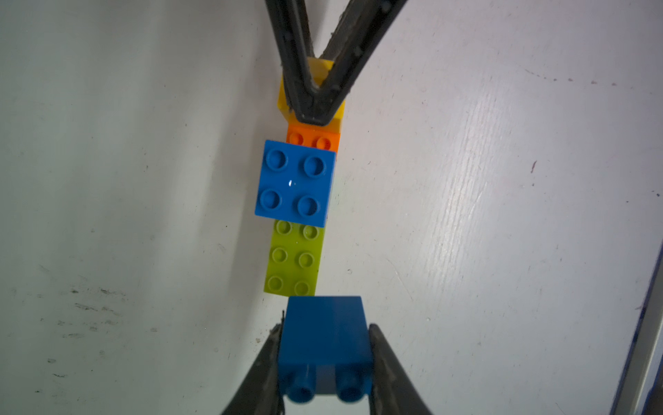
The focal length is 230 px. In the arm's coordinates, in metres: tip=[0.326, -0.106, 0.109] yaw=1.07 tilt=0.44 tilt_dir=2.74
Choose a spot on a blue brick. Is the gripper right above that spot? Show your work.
Blue brick: pixel (324, 345)
Where the gripper would land: (327, 336)
Error right in the image ≈ 0.000 m
Error up in the image ≈ 0.007 m, after correcting for the viewing angle (in raw pixels, the point is below the landing spot)
Image right, in the arm's axes = (cos(yaw), sin(yaw)) = (cos(1.07), sin(1.07)) = (0.480, 0.877)
Image up, in the arm's axes = (-sin(yaw), cos(yaw)) = (-0.877, 0.480)
Move = error right · image right + error up · image up = 0.000 · (0.480, 0.877) + 0.007 · (-0.877, 0.480) = (-0.006, 0.003) m
New position = tip + move = (0.326, -0.106) + (-0.006, 0.003) = (0.320, -0.103) m
Distance to move = √((-0.006)² + 0.003²) = 0.007 m
Lined up (within 0.02 m)? 0.007 < 0.02, so yes
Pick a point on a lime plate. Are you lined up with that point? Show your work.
Lime plate: pixel (294, 258)
Where the gripper would land: (327, 336)
Error right in the image ≈ -0.021 m
Error up in the image ≈ 0.019 m
Image right, in the arm's axes = (cos(yaw), sin(yaw)) = (cos(1.07), sin(1.07)) = (0.480, 0.877)
Image up, in the arm's axes = (-sin(yaw), cos(yaw)) = (-0.877, 0.480)
Move = error right · image right + error up · image up = -0.021 · (0.480, 0.877) + 0.019 · (-0.877, 0.480) = (-0.027, -0.009) m
New position = tip + move = (0.326, -0.106) + (-0.027, -0.009) = (0.299, -0.115) m
Distance to move = √((-0.027)² + (-0.009)²) = 0.028 m
Lined up (within 0.02 m)? 0.028 ≥ 0.02, so no
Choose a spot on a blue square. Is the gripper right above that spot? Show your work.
Blue square: pixel (296, 183)
Where the gripper would land: (327, 336)
Error right in the image ≈ -0.016 m
Error up in the image ≈ 0.060 m
Image right, in the arm's axes = (cos(yaw), sin(yaw)) = (cos(1.07), sin(1.07)) = (0.480, 0.877)
Image up, in the arm's axes = (-sin(yaw), cos(yaw)) = (-0.877, 0.480)
Move = error right · image right + error up · image up = -0.016 · (0.480, 0.877) + 0.060 · (-0.877, 0.480) = (-0.060, 0.015) m
New position = tip + move = (0.326, -0.106) + (-0.060, 0.015) = (0.266, -0.091) m
Distance to move = √((-0.060)² + 0.015²) = 0.062 m
Lined up (within 0.02 m)? 0.062 ≥ 0.02, so no
